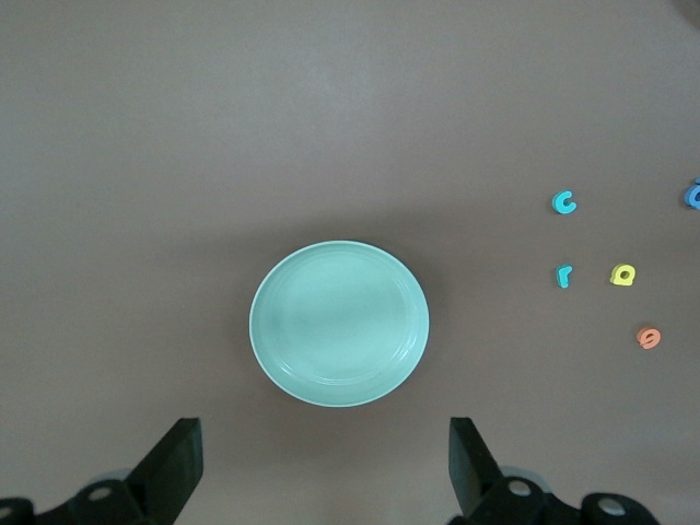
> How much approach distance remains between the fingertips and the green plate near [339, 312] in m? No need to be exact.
0.32 meters
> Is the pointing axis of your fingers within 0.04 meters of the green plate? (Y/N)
Y
